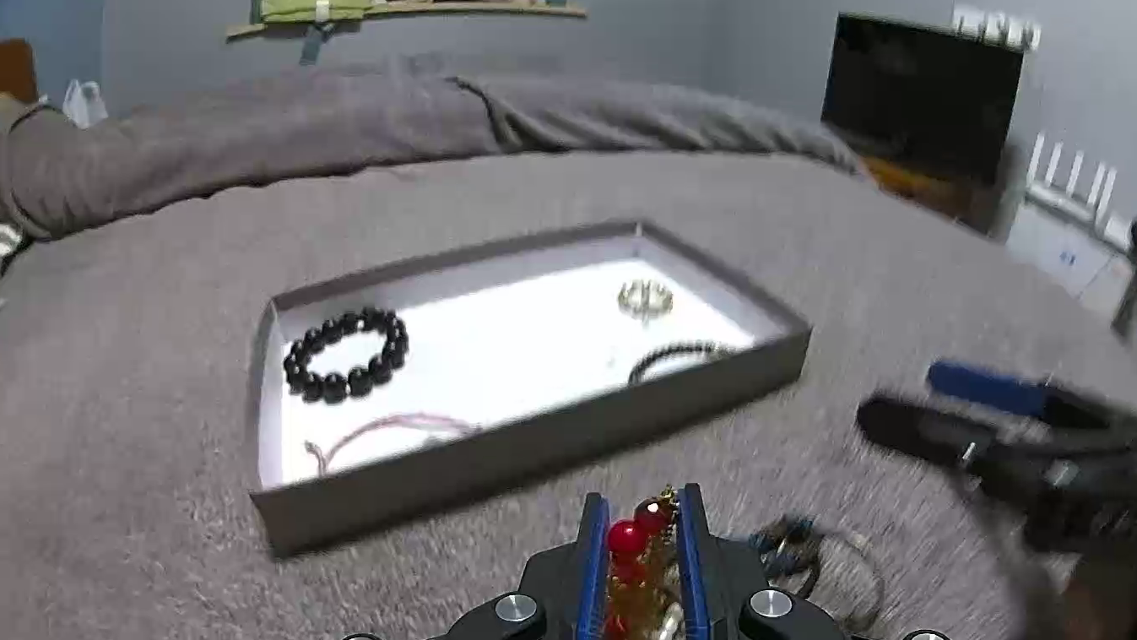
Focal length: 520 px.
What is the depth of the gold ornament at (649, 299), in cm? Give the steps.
True size: about 4.2 cm
Edge pixels: (616, 299), (674, 299)
Size in the image = 674 - 616 = 58 px
Depth = focal length * true size / size in the image = 520 * 4.2 / 58 = 37.7 cm
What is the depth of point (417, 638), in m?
0.15
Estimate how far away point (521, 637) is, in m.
0.07
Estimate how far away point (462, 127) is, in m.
0.69
